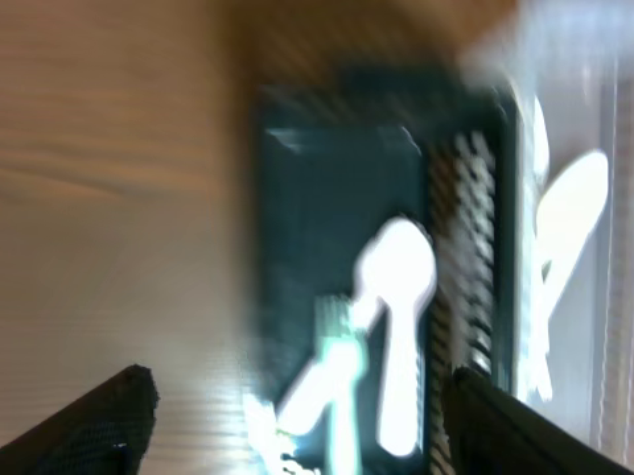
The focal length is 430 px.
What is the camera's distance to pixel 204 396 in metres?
0.28

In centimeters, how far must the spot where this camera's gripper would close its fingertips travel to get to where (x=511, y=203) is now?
16.2

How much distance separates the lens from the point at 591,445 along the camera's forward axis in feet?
1.09

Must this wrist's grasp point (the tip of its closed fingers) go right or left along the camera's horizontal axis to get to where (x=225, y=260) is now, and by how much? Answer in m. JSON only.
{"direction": "left", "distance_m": 0.054}

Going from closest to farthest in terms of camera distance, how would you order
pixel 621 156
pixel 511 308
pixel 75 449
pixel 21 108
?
pixel 75 449, pixel 511 308, pixel 21 108, pixel 621 156

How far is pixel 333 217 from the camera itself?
281mm

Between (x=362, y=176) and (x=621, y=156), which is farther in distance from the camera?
(x=621, y=156)

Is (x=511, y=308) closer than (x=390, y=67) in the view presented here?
Yes

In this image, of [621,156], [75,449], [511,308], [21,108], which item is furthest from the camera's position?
[621,156]

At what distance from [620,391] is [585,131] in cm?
18.3

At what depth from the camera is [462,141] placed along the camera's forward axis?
0.798 feet

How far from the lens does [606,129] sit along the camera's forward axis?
0.31m

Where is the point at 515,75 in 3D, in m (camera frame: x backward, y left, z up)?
(-0.293, -0.133, 0.108)

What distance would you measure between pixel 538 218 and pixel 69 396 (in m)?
0.33

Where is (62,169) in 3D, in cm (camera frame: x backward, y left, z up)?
(-25.3, 15.6, 4.2)

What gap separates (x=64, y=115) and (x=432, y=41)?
0.775 feet

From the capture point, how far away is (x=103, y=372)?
272mm

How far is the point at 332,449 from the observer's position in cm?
30.1

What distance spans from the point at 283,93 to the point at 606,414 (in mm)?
324

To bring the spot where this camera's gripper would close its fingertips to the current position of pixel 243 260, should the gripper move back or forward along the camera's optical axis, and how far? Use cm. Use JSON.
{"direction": "forward", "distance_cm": 18.3}

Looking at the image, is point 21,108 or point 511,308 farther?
point 21,108

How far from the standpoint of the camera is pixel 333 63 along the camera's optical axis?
273mm

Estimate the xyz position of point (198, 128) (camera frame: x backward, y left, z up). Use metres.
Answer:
(-0.264, 0.074, 0.068)

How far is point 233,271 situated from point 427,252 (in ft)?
0.42

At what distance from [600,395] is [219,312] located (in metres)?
0.28

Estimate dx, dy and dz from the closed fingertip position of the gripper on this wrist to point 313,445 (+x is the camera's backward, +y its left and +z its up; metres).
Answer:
(-0.204, -0.003, -0.112)

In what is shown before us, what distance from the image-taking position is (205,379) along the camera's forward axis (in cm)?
28.3
